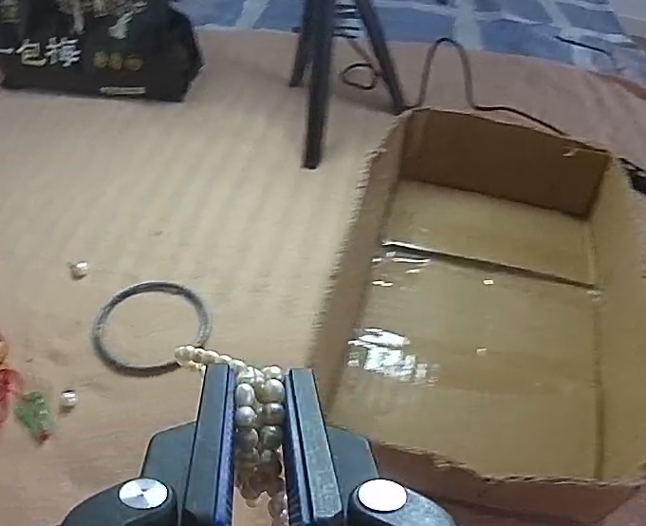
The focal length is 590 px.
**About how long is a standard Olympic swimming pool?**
An Olympic swimming pool is 50 metres long.

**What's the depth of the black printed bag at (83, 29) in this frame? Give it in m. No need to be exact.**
Approximately 0.50 m.

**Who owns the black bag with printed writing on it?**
Can't tell from the photo

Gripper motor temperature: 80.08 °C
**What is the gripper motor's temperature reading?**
80.08 °C

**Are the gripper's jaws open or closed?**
Closed around an object

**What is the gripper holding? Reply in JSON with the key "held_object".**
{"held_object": "string of pearl-like beads"}

